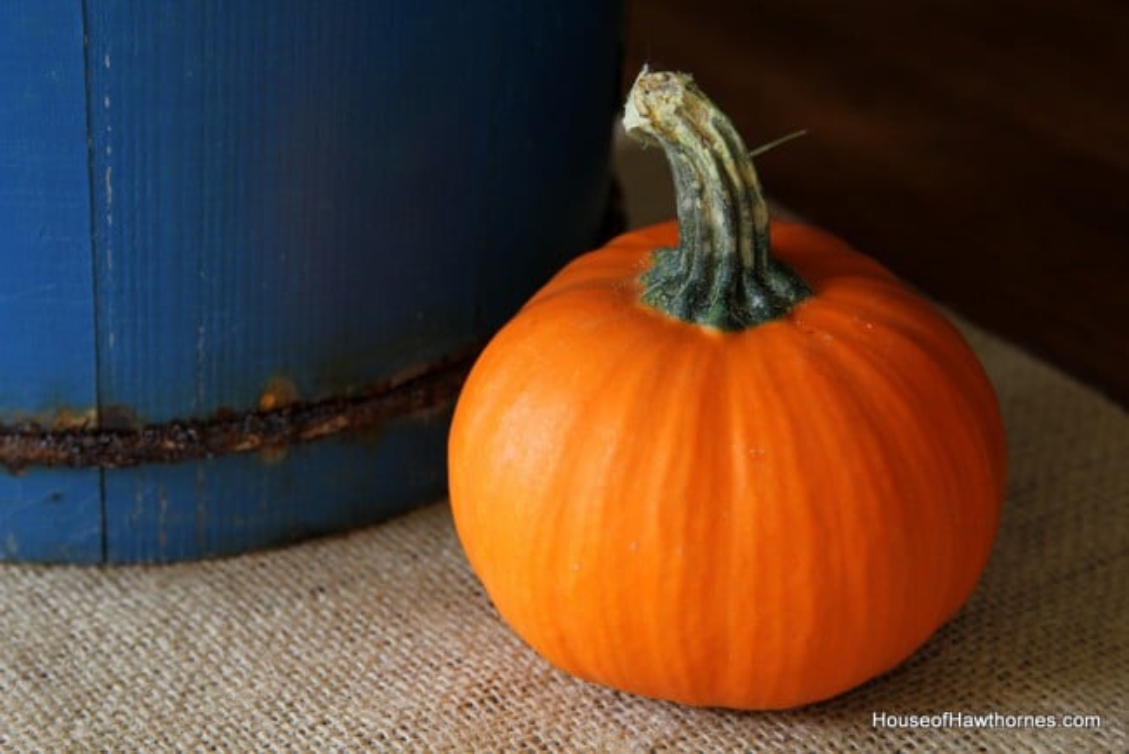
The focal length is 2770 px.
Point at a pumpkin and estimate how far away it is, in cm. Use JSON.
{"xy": [725, 450], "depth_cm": 70.5}
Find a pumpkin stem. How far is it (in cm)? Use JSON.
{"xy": [707, 214], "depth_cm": 72.7}
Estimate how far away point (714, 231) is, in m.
0.728
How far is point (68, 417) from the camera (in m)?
0.782
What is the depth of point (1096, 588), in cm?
81.2
